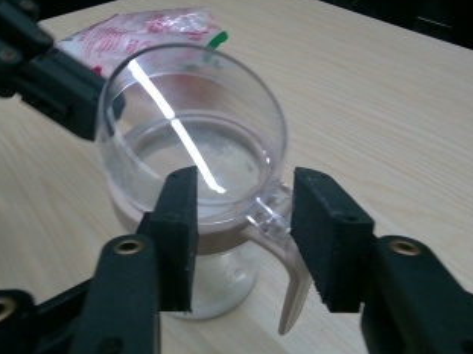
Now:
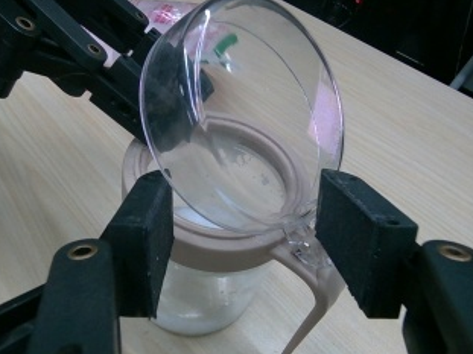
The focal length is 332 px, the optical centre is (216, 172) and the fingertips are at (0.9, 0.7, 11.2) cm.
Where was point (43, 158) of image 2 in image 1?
[58, 173]
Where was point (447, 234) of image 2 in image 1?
[461, 201]
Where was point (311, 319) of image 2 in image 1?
[290, 295]
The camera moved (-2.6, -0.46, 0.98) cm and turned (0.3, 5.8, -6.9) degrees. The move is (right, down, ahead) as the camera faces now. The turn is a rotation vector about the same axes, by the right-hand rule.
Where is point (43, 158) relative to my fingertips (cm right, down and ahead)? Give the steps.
In image 1: (58, 173)
Lens distortion: small
Without the rotation = (58, 173) rotated by (-0.3, -5.8, 6.9) degrees = (16, 153)
Parallax in x = 16 − 43 = -27 px
Pixels from centre = 16 − 216 = -200 px
Depth = (focal length × move right − pixels from centre × move ahead) / parallax = (332 × (-2.6) − (-200) × 0.98) / (-27) = (-863.2 − (-196)) / (-27) = -667.2 / (-27) = 24.7 cm
Right of the camera = (x − centre x) × depth / focal length = (43 − 216) × 24.7 / 332 = -12.9 cm
Down from the camera = (y − centre y) × depth / focal length = (158 − 172) × 24.7 / 332 = -1.0 cm
Offset = (right, down, depth) − fingertips = (-12.9, -1.0, 24.7) − (0.9, 0.7, 11.2) = (-13.8, -1.7, 13.5) cm
Between the fingers? no
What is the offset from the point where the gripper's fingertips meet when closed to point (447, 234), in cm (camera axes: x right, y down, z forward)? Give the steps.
In image 1: (461, 201)
Lens distortion: small
Without the rotation = (461, 201) rotated by (-0.3, -5.8, 6.9) degrees = (408, 226)
Parallax in x = 408 − 447 = -39 px
Pixels from centre = 408 − 216 = 192 px
Depth = (focal length × move right − pixels from centre × move ahead) / parallax = (332 × (-2.6) − 192 × 0.98) / (-39) = (-863.2 − 188.16) / (-39) = -1051.36 / (-39) = 27.0 cm
Right of the camera ≈ 19.0 cm
Down from the camera ≈ 5.1 cm
Offset = (right, down, depth) − fingertips = (19.0, 5.1, 27.0) − (0.9, 0.7, 11.2) = (18.1, 4.4, 15.8) cm
Between the fingers? no
